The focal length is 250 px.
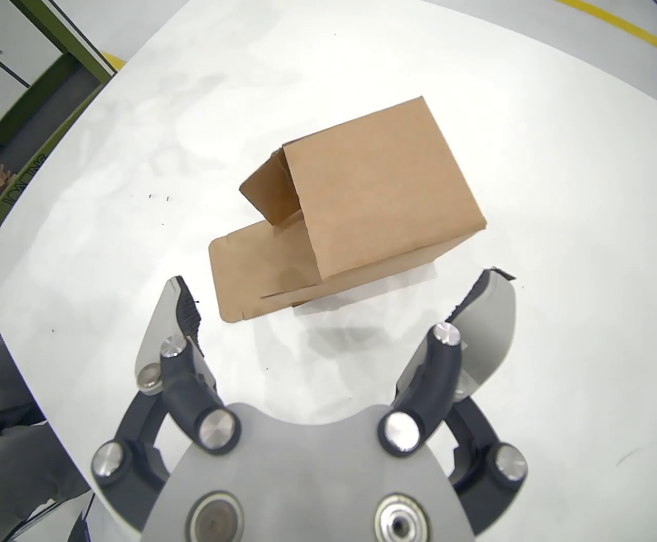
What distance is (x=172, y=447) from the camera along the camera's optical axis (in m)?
0.199

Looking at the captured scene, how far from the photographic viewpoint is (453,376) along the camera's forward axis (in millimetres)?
69

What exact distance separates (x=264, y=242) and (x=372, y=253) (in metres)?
0.126

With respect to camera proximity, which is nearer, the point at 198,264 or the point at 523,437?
the point at 523,437

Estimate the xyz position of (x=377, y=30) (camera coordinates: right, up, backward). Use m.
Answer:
(0.068, 0.251, -0.253)

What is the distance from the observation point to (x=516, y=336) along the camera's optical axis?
0.550 ft

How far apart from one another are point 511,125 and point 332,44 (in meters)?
0.204

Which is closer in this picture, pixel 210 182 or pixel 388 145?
pixel 388 145

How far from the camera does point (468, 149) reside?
0.672 ft

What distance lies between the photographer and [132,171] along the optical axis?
0.274m

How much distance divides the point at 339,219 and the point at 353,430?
9.3 centimetres

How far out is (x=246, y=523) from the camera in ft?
0.149

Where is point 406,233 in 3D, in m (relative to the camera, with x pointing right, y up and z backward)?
(0.044, 0.013, -0.118)

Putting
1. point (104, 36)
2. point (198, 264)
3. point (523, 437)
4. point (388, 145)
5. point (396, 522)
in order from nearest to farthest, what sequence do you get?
point (396, 522) < point (388, 145) < point (523, 437) < point (198, 264) < point (104, 36)

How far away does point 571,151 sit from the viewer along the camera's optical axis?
186 mm

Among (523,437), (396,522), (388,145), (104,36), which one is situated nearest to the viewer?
(396,522)

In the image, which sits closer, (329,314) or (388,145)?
(388,145)

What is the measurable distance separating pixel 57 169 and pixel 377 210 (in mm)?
415

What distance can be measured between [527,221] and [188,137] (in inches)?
13.27

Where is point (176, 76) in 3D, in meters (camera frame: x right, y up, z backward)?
(-0.172, 0.229, -0.297)

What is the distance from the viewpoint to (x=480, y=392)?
6.48 inches

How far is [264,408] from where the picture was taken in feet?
0.631

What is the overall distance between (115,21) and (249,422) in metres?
2.380
